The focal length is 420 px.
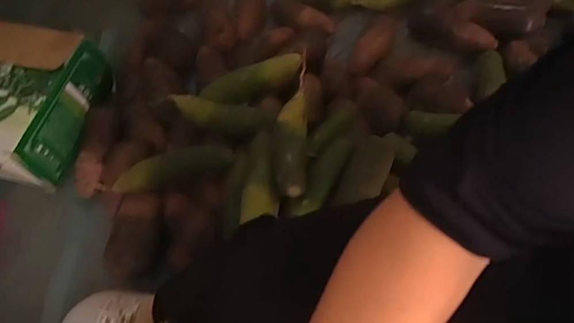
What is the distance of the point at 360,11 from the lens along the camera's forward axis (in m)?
0.937

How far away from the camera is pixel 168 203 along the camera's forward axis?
68.7cm

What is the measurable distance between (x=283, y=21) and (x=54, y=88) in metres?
0.478

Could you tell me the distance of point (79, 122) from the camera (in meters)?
0.798

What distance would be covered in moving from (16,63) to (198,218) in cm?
44.3

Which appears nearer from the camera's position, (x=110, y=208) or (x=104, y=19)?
(x=110, y=208)

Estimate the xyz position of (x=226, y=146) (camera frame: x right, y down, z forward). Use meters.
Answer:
(-0.099, -0.025, 0.687)

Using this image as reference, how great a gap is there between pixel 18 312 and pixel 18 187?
22.2cm

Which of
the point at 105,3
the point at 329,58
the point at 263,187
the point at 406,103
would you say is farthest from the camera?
the point at 105,3

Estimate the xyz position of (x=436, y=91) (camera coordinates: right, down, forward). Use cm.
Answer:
(28.7, -13.4, 80.7)

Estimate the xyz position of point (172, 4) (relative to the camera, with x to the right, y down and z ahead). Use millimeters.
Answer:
(-255, -348, 937)

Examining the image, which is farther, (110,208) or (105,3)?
(105,3)

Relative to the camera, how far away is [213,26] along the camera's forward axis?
0.864m

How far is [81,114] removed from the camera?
0.799 meters

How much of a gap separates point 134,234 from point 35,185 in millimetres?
269

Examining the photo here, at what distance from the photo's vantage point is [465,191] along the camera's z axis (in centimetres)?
21.8

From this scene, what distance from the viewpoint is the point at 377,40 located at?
86.0 cm

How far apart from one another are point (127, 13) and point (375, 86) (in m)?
0.602

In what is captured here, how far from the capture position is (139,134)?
30.82 inches

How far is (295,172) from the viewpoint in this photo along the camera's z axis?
60.6 cm

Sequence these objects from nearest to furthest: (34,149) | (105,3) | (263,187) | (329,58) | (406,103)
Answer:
(263,187)
(34,149)
(406,103)
(329,58)
(105,3)

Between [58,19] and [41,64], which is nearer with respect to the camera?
[41,64]

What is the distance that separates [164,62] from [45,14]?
0.395 meters
